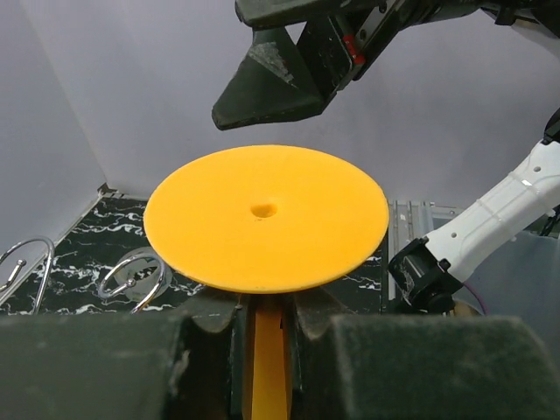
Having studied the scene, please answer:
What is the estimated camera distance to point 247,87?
210 mm

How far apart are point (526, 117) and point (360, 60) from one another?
21.34 inches

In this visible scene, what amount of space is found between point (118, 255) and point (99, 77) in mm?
381

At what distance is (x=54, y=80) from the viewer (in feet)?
2.46

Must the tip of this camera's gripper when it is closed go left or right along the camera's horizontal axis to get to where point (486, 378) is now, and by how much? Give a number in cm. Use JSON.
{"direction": "right", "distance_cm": 2.1}

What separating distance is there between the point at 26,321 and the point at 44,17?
2.815ft

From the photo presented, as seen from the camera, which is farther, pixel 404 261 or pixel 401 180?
pixel 401 180

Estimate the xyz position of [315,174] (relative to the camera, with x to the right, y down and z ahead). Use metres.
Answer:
(0.014, -0.013, 0.118)

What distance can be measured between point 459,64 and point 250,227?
59.1 cm

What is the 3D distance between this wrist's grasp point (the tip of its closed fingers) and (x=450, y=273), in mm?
369

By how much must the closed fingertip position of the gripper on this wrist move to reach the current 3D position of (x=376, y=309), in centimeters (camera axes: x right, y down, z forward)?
(17.3, 14.2, 41.8)

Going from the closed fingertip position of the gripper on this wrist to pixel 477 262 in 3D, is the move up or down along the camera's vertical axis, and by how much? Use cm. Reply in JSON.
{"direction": "down", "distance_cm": 4.6}

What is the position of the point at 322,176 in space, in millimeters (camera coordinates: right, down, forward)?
(17, -12, 117)

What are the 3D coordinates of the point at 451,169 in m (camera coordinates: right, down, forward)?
(0.354, -0.086, 0.676)

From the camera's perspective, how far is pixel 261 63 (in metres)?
0.22

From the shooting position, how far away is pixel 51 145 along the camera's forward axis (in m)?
0.77

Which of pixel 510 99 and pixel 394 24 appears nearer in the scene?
pixel 394 24

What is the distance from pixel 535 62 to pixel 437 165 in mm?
222

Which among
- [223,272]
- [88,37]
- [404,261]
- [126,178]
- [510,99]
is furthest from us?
[126,178]

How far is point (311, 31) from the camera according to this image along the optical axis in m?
0.22

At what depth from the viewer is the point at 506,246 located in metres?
0.64

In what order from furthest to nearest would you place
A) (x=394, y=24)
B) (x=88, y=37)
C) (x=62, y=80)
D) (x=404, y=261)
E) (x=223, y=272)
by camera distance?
(x=62, y=80) > (x=88, y=37) > (x=404, y=261) > (x=394, y=24) > (x=223, y=272)

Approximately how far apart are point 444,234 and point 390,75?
0.960ft

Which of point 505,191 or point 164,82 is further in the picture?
point 164,82

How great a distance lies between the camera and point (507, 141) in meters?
0.61

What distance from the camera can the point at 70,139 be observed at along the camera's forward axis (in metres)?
0.81

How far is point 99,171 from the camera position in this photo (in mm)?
913
